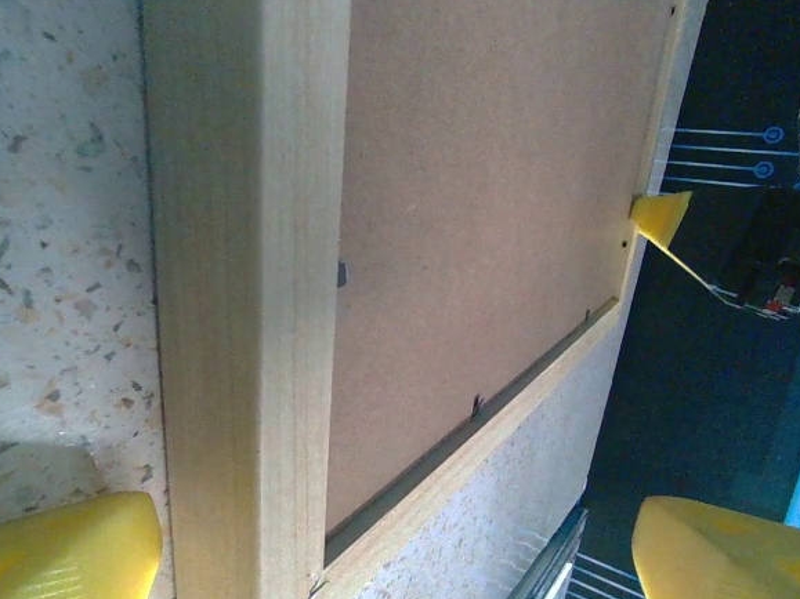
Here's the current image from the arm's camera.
What is the two-direction offset between the gripper axis and the rail at x=242, y=272, in mm? Left 22 mm, up 44 mm.
How far forward of the tool tip is the rail at x=242, y=272, along the tool axis, in mm? 6 mm.
